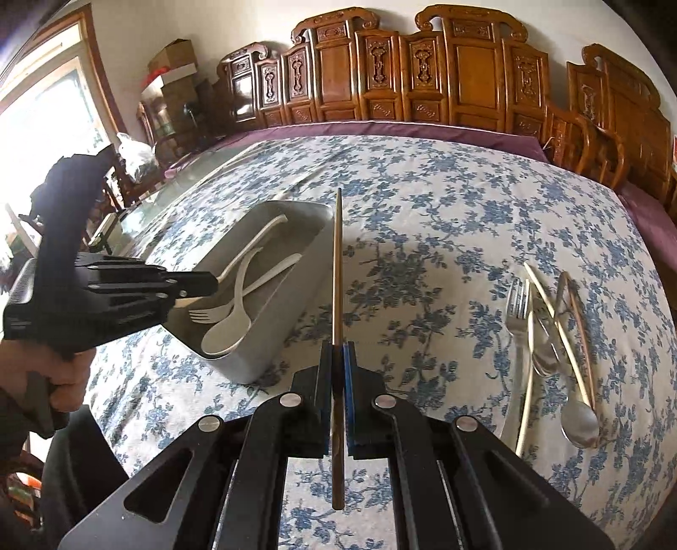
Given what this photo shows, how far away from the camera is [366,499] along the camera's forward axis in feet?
0.46

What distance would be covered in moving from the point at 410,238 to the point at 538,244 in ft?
0.59

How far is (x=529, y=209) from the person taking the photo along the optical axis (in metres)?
0.31

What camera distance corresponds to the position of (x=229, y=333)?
237 mm

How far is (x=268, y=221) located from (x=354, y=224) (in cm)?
11.5

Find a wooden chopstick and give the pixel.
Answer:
(337,271)

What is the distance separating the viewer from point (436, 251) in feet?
0.94

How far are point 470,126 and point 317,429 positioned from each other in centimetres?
127.2

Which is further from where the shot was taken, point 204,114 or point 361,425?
point 204,114

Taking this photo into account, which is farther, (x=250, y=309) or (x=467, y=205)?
(x=467, y=205)

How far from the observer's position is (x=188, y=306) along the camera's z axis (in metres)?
0.26

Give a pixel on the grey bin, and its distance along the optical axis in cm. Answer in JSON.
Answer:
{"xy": [271, 339], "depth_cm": 22.0}

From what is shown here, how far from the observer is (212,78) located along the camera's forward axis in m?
1.32

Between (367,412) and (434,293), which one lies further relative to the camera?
(434,293)

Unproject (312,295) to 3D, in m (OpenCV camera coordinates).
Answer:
(-0.025, 0.011, 0.271)

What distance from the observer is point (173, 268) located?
36.5 centimetres

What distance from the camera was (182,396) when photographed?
0.22 metres

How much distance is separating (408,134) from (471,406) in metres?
0.98

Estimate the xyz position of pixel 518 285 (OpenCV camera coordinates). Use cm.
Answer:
(19.5, 0.0, 23.2)
